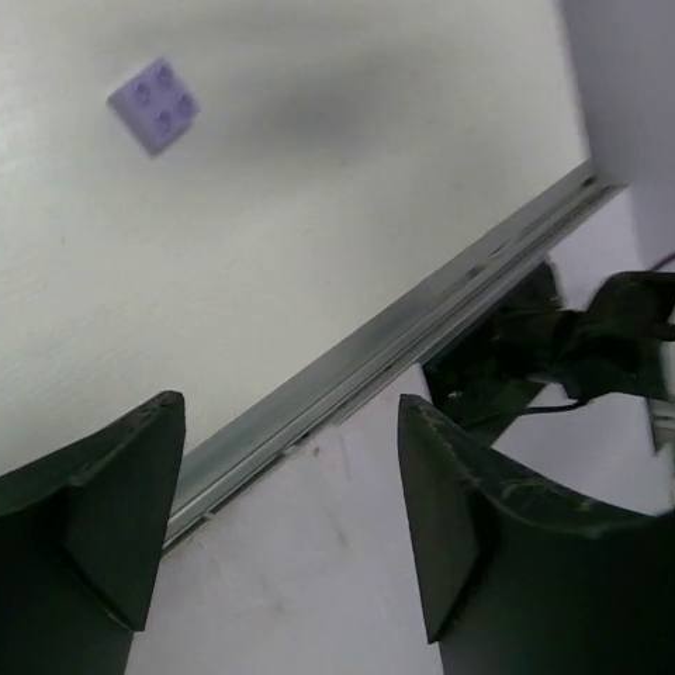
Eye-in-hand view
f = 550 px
More than 2 cm wide: is that true of the smooth lavender plastic brick seen at (x=155, y=104)? (yes/no)
Answer: yes
Could you estimate how far the smooth lavender plastic brick seen at (x=155, y=104) is from the camera?
Answer: 27.4 cm
